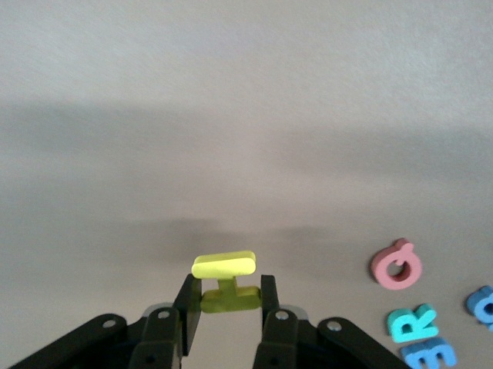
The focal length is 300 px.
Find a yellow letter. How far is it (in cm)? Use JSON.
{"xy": [224, 267], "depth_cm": 14.4}
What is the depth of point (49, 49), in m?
0.186
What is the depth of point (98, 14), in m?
0.179
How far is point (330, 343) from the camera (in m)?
0.102
